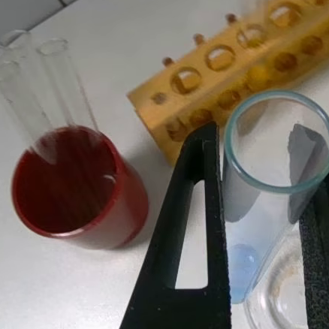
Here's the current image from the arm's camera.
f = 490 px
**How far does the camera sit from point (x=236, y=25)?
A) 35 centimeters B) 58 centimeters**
A

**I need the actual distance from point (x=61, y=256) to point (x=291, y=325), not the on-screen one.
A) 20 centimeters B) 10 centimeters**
A

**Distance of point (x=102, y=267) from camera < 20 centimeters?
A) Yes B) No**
B

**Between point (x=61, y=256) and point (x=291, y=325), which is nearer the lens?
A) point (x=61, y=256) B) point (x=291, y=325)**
B

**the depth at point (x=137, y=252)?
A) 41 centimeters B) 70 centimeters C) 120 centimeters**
A

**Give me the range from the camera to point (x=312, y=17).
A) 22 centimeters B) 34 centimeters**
B

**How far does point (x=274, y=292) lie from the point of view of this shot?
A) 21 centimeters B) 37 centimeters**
B

